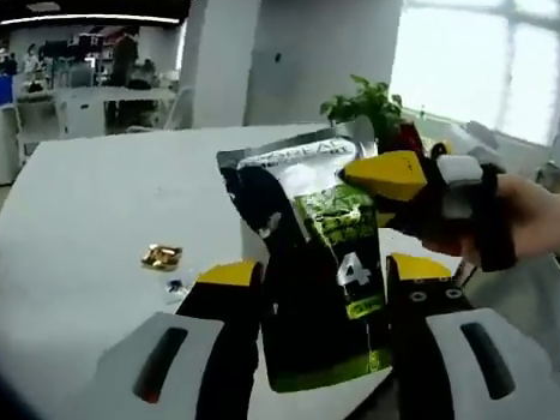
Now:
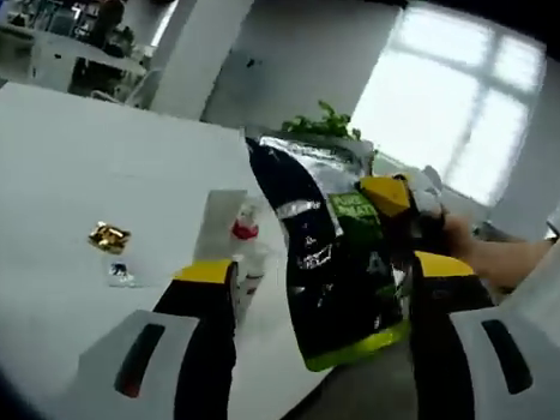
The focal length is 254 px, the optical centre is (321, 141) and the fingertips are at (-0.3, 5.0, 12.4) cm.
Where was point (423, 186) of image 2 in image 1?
[465, 147]
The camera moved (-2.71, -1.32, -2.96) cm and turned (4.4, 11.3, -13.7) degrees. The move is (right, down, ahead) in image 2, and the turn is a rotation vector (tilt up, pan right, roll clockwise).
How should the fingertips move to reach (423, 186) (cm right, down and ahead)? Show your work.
In image 1: (465, 147)
Lens distortion: too large to triangulate
Depth ≈ 27.0 cm
Right of the camera ≈ 11.7 cm
Down from the camera ≈ 5.2 cm
Offset = (right, down, depth) - fingertips = (11.7, 5.2, 27.0) - (-0.3, 5.0, 12.4) = (12.0, 0.2, 14.6) cm
Between the fingers? no
